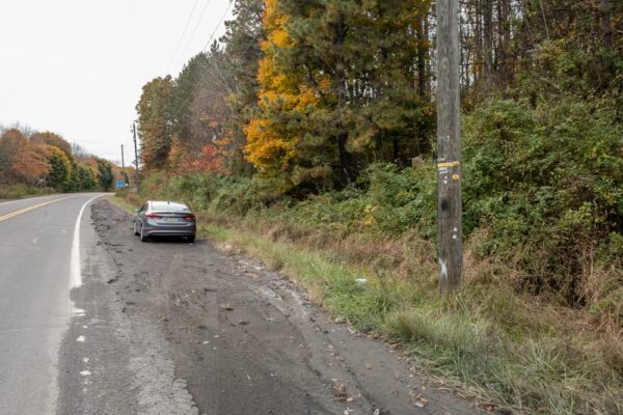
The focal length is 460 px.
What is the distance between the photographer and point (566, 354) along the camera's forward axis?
4.44m

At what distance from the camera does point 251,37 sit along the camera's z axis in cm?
2769

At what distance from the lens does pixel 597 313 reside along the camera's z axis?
5.80 m

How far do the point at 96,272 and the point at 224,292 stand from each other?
345 cm

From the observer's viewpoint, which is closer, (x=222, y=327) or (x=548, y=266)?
(x=222, y=327)

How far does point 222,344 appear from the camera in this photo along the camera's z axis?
212 inches

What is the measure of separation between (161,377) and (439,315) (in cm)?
334

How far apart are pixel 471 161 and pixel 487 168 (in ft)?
1.20

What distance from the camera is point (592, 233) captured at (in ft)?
23.3

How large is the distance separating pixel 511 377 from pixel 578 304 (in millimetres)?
3317

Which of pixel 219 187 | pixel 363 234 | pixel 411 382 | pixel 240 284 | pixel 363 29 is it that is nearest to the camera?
pixel 411 382

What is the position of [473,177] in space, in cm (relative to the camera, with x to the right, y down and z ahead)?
(331, -60, 935)

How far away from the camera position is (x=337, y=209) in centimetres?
1456

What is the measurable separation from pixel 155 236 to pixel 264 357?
11200mm

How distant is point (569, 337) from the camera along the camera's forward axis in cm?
497

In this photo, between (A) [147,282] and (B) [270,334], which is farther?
(A) [147,282]

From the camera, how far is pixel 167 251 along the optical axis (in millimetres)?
13188

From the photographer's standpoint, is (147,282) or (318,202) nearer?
(147,282)

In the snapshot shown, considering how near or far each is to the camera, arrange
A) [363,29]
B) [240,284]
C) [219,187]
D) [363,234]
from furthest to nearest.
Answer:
1. [219,187]
2. [363,29]
3. [363,234]
4. [240,284]

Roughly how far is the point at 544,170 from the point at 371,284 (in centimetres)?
397

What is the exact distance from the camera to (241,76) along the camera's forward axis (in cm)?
2602

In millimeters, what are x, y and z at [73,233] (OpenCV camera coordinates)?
(-8932, 992, 17219)

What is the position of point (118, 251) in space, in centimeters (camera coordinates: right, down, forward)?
(-540, 124, 1288)
